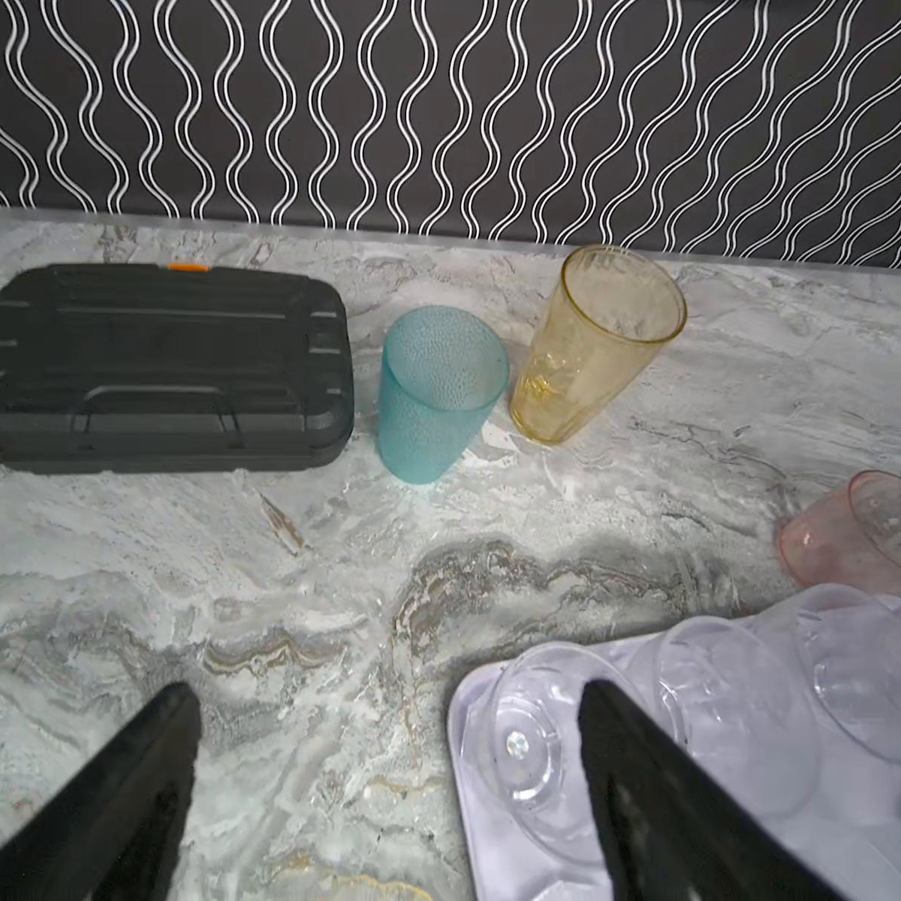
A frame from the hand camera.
1. To place the black case located at 131,367 at the small pink tumbler, which direction across the image would it travel, left or right?
right
2. To put the small pink tumbler at the black case located at 131,367, which way in the frame must it move? Answer with up or down.
up
